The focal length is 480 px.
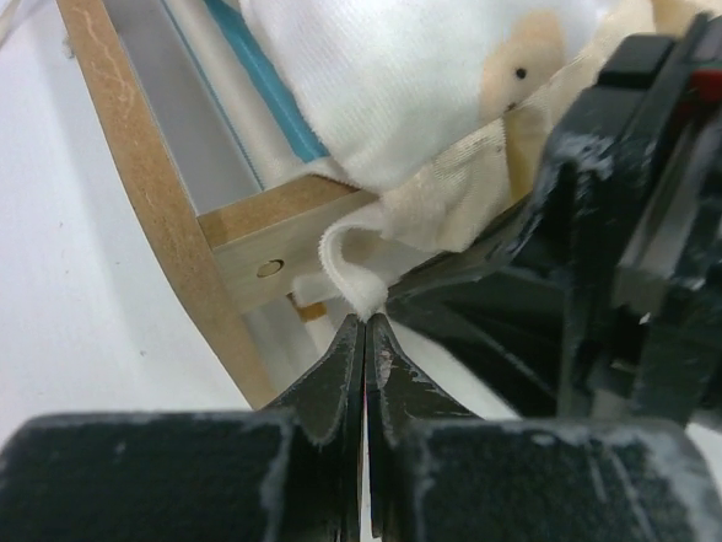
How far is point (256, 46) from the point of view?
0.200 m

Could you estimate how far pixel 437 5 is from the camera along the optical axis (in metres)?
0.114

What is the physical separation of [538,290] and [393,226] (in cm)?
4.1

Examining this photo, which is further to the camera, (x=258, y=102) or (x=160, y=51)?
(x=160, y=51)

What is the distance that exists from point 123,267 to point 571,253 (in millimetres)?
247

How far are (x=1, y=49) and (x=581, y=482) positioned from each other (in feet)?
1.508

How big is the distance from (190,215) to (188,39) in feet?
0.456

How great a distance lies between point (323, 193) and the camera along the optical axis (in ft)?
0.468

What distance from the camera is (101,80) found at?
0.126 metres

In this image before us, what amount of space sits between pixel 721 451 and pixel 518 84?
0.712 ft

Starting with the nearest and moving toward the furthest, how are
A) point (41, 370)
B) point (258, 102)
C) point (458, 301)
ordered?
point (458, 301), point (258, 102), point (41, 370)

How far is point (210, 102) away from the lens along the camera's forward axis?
1.083ft

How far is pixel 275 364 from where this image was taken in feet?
0.792

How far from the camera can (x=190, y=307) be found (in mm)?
123

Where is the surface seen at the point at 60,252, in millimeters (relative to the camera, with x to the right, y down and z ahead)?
(-168, -10, 270)

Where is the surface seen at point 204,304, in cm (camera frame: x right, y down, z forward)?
(-4.1, 0.9, 12.5)

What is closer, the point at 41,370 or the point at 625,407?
the point at 625,407

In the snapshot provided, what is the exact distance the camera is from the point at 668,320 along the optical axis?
6.6 cm

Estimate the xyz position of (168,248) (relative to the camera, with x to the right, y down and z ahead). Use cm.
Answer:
(-4.5, -0.5, 11.3)

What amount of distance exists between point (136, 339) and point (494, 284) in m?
0.193

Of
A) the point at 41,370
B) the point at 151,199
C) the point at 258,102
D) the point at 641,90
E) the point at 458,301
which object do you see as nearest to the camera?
the point at 641,90

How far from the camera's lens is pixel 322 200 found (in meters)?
0.142
